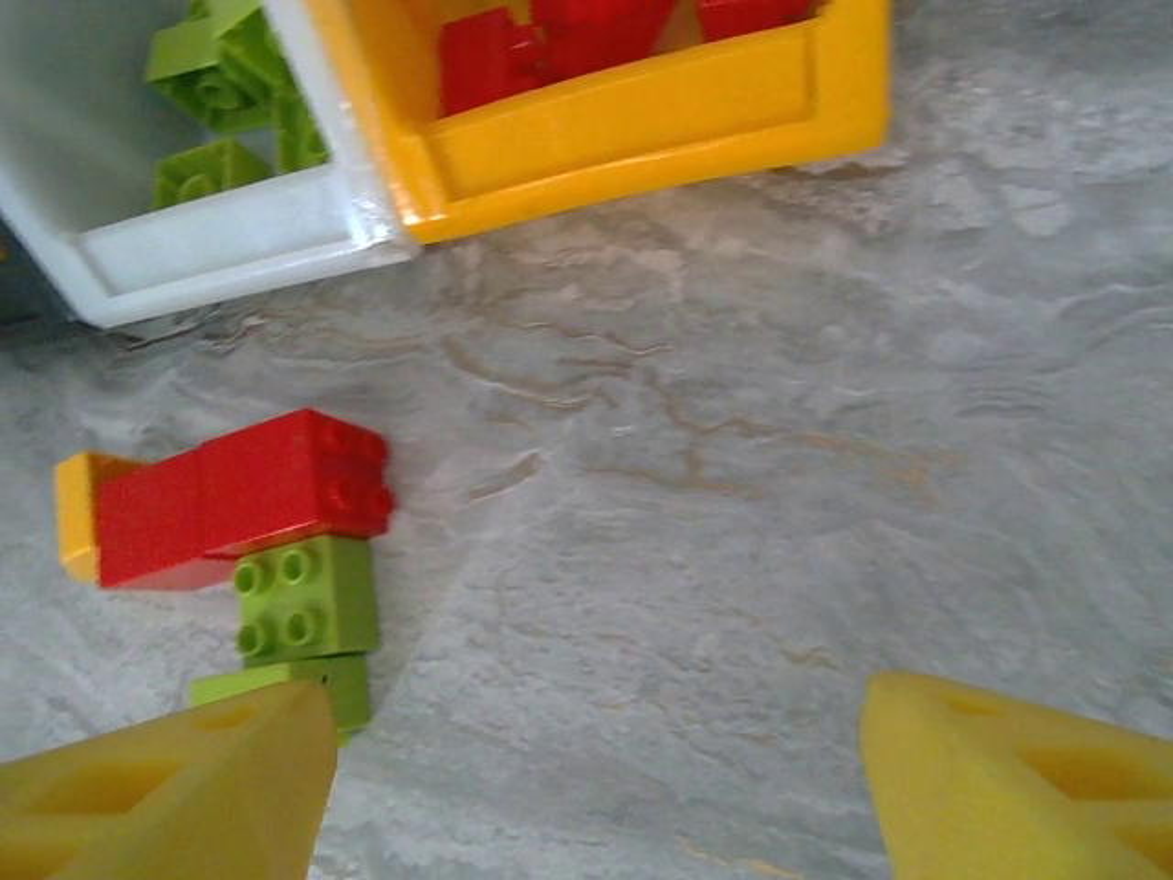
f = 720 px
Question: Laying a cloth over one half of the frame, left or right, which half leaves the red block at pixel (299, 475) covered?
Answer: left

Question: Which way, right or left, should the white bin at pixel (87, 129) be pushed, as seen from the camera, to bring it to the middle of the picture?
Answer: right

